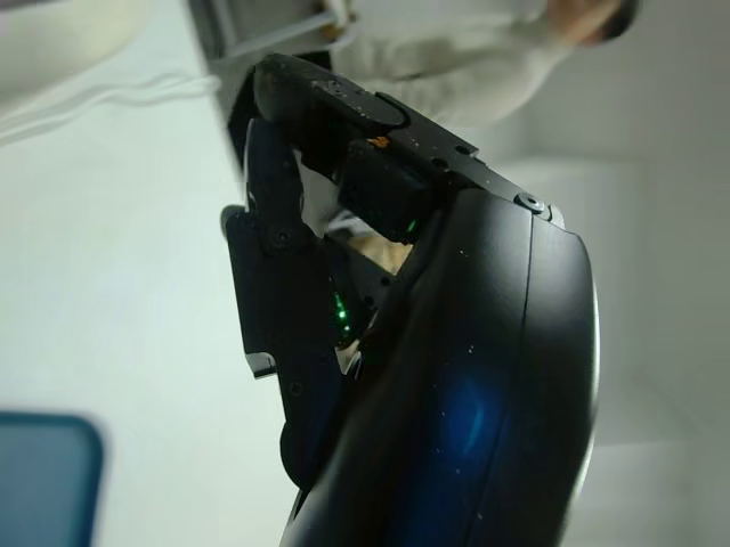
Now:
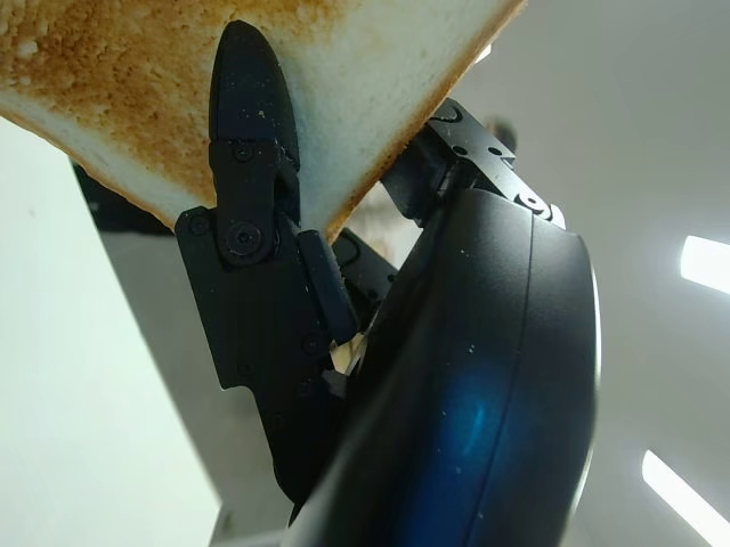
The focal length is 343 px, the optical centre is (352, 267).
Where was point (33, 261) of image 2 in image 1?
[212, 227]
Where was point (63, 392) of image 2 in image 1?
[233, 335]
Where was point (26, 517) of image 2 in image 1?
[213, 430]
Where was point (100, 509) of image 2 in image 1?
[259, 435]
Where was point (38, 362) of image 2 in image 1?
[218, 308]
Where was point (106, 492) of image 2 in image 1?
[262, 422]
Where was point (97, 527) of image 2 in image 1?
[256, 449]
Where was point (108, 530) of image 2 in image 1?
[264, 454]
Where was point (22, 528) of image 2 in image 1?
[210, 438]
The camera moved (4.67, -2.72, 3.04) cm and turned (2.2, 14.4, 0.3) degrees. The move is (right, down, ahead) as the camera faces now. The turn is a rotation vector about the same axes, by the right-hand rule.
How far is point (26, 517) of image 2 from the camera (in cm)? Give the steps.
In image 1: (213, 430)
Lens distortion: too large to triangulate
Depth by eye ≈ 27.2 cm
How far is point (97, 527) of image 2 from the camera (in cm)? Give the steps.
In image 1: (256, 449)
Lens distortion: too large to triangulate
Depth by eye ≈ 35.1 cm
